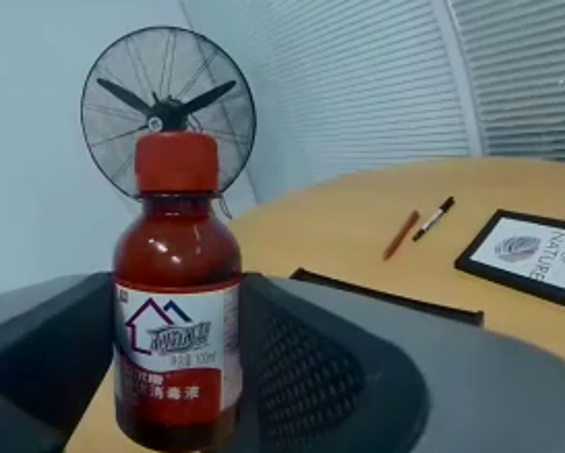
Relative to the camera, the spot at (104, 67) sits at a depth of 98.8 cm.
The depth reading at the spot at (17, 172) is 109.4 cm.
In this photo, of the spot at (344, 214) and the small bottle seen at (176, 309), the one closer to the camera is the small bottle seen at (176, 309).
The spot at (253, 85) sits 124.1 cm from the camera.
